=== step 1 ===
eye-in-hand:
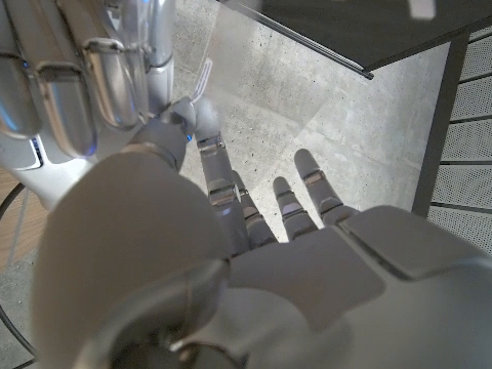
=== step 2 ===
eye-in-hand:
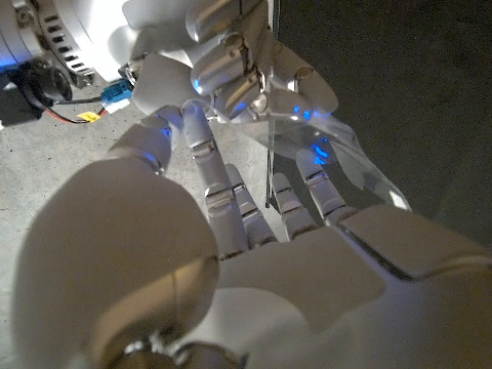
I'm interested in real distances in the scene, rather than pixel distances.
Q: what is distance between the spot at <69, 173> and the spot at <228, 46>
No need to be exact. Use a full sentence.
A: The segment joining the spot at <69, 173> and the spot at <228, 46> has a length of 0.87 meters.
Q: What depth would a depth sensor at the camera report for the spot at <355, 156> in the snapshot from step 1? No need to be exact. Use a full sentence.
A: Measured from the camera, the spot at <355, 156> in the snapshot from step 1 is 1.04 meters away.
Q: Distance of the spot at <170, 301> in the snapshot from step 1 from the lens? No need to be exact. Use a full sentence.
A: The spot at <170, 301> in the snapshot from step 1 is at a depth of 0.05 meters.
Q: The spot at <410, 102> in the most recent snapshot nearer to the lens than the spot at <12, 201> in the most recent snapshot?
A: yes
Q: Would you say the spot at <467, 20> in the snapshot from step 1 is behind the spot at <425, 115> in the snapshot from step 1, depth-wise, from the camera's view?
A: no
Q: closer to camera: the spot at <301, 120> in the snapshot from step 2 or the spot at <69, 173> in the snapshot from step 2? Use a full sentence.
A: The spot at <301, 120> in the snapshot from step 2 and the spot at <69, 173> in the snapshot from step 2 differ in depth, and the closer of them is the spot at <301, 120> in the snapshot from step 2.
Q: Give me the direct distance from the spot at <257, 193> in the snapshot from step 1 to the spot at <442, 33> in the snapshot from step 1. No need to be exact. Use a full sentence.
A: From the spot at <257, 193> in the snapshot from step 1 to the spot at <442, 33> in the snapshot from step 1 it is 0.67 meters.
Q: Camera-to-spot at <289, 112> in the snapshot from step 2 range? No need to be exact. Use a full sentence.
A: In camera coordinates, the spot at <289, 112> in the snapshot from step 2 has a depth of 0.13 meters.
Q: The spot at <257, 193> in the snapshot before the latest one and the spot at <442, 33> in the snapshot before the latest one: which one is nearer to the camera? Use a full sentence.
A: In the comparison between the spot at <257, 193> in the snapshot before the latest one and the spot at <442, 33> in the snapshot before the latest one, the closer to the camera is the spot at <442, 33> in the snapshot before the latest one.
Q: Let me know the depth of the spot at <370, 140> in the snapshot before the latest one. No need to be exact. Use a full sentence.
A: The spot at <370, 140> in the snapshot before the latest one lies at roughly 1.06 meters from the camera.
